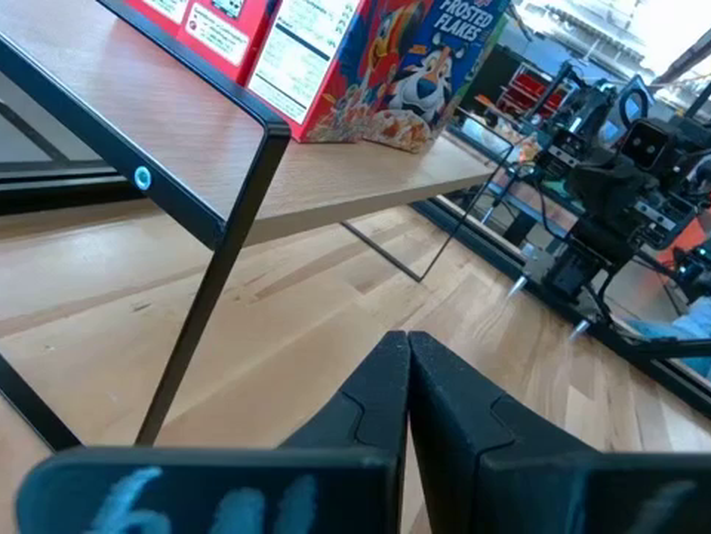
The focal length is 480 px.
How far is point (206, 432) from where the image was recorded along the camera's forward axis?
0.26 metres

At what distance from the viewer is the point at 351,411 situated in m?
0.07

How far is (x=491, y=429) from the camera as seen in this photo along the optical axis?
6.2 centimetres

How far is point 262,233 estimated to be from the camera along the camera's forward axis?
175mm

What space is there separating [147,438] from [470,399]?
19.0 cm

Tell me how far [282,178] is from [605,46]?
380.5 centimetres

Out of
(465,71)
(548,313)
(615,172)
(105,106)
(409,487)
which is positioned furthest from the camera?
(548,313)

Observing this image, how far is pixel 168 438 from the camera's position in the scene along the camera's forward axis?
0.24m

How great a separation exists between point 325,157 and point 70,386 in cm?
17.2

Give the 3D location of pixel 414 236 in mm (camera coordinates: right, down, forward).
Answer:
(82, -42, 673)

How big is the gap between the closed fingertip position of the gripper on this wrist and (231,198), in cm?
8.7

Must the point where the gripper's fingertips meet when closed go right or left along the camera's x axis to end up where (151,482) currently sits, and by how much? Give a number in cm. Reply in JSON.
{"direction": "left", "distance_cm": 2.8}

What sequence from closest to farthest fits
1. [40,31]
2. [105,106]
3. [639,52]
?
[105,106] < [40,31] < [639,52]

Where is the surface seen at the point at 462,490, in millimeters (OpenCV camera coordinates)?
(15, 31, 66)

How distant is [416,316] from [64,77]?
1.217 feet

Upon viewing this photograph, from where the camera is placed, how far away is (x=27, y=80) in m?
0.17

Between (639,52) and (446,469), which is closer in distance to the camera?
(446,469)

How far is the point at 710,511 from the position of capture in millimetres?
35

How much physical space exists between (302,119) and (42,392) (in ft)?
0.60

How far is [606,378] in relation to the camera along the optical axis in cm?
59.1

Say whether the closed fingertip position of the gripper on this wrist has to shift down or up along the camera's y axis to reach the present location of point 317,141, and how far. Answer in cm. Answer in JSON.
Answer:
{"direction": "up", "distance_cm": 8.6}

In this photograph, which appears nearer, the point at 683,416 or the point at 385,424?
the point at 385,424

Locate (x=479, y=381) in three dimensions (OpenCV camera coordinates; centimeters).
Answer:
(2.0, 1.9, 7.8)

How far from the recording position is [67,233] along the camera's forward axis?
33.3cm

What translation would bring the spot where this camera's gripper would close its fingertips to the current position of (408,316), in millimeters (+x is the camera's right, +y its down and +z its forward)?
(39, 29, 365)

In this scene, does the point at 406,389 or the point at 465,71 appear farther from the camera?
the point at 465,71

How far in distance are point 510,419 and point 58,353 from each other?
26.0cm
